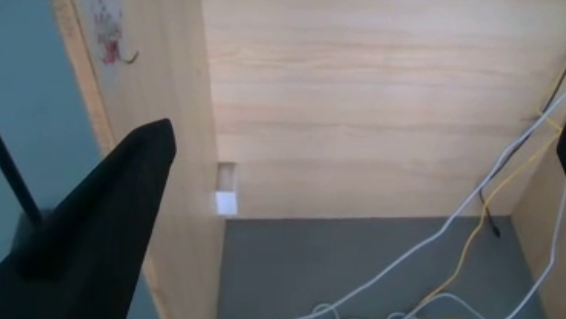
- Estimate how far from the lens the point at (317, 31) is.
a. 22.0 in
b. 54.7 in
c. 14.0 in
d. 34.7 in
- d
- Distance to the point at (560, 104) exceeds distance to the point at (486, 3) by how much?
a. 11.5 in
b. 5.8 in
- b
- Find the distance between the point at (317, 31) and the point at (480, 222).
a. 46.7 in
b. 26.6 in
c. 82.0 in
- b
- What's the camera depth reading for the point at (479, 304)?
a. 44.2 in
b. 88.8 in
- a
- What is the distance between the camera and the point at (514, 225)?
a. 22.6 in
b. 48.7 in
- b
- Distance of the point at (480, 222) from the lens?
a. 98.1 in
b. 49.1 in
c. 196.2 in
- b
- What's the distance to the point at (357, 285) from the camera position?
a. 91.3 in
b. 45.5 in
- b
